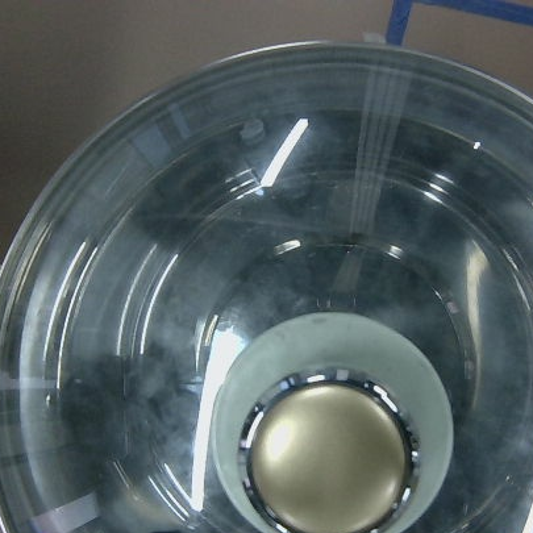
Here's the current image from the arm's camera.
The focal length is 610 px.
**Question:** Determine whether the beige knob is down or up from the lid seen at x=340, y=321 in the image. Answer in JSON.
**Answer:** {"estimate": "down"}

**Question:** Is the beige knob skinnier than 10 cm? Answer in JSON.
**Answer:** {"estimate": true}

